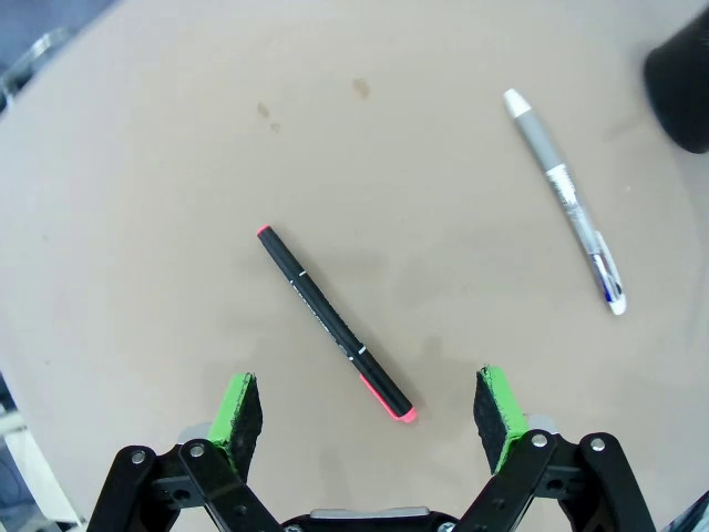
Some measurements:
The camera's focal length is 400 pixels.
In this photo, does the dark pen seen at <330, 319> lie less than 10 cm from the point the shot was taken from? Write 1 for yes and 0 for no. -> 0
Estimate how far from the lens the spot at pixel <21, 413> is. Use centimetres. -> around 24.6 cm
From the camera's point of view, is the silver-white pen seen at <565, 200> more than 40 cm away? Write 1 for yes and 0 for no. -> 0
Tell me the distance between the camera and the spot at pixel <586, 470>. Use centimetres. -> around 8.3 cm
Judge whether the spot at pixel <559, 162> lies more than 47 cm away from the camera. Write 1 for yes and 0 for no. -> 0
quick q: the spot at pixel <687, 249> farther from cam than the spot at pixel <64, 365>? Write 1 for yes and 0 for no. -> 0
Tell me if the spot at pixel <114, 174> is beyond 10 cm from the camera. Write 1 for yes and 0 for no. -> 1
